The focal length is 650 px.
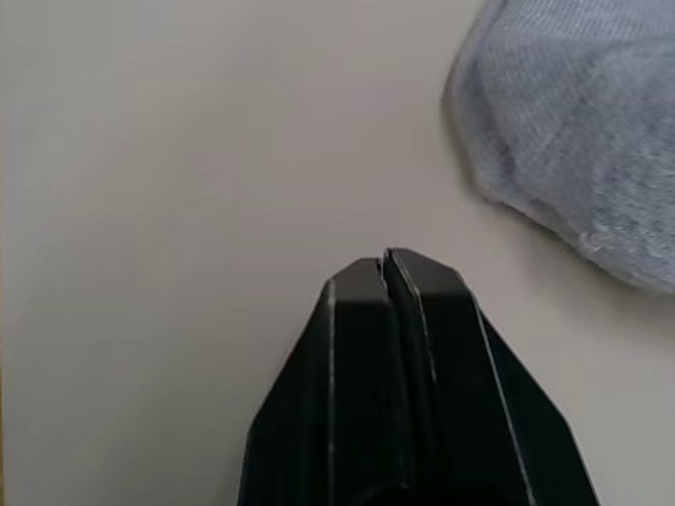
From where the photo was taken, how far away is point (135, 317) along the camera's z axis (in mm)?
120

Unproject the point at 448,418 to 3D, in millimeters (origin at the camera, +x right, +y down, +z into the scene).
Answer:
(10, 15, 61)

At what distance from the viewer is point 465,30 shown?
0.485 ft

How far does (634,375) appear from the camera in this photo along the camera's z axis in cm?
9.7

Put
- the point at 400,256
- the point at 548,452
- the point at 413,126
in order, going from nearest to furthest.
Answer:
the point at 548,452 < the point at 400,256 < the point at 413,126

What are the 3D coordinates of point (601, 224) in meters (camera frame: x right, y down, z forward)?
(0.041, -0.004, 0.101)

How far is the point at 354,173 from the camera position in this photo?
130 millimetres

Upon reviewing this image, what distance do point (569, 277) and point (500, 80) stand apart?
0.044 m

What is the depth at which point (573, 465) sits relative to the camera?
62mm

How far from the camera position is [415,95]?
13.9cm

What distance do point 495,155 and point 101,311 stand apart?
79 millimetres

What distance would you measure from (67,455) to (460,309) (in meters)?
0.072

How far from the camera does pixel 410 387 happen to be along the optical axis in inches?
2.54

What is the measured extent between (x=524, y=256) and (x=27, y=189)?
0.105 metres

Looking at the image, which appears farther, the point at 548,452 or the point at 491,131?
the point at 491,131

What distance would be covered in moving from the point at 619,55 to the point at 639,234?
0.114 feet

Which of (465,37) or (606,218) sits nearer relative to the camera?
(606,218)

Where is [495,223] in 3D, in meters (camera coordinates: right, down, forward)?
(0.028, -0.005, 0.117)

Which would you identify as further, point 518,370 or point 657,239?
point 657,239

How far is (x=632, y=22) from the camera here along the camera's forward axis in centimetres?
13.0

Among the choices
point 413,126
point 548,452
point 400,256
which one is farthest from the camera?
point 413,126

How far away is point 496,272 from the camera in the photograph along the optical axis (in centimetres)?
11.2

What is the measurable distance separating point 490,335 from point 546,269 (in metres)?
0.042
